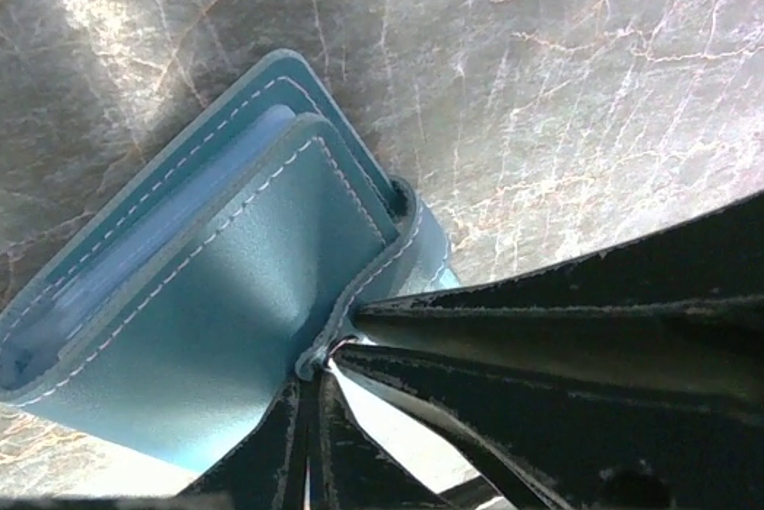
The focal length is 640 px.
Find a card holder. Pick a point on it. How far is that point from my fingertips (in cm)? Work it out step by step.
Where the fingertips would meet: pixel (306, 386), depth ≈ 14.9 cm
Card holder: pixel (265, 231), depth ≈ 11.6 cm
Ahead = object depth - fingertip depth = 11.6 - 14.9 = -3.3 cm
Right of the fingertips ≈ -0.7 cm
Down from the fingertips ≈ -3.2 cm
Straight-line distance = sqrt(ahead^2 + right^2 + down^2) = sqrt((-3.3)^2 + (-0.7)^2 + (-3.2)^2) = 4.6 cm
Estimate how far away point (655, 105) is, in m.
0.177
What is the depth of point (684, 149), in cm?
20.2
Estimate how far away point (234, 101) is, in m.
0.106
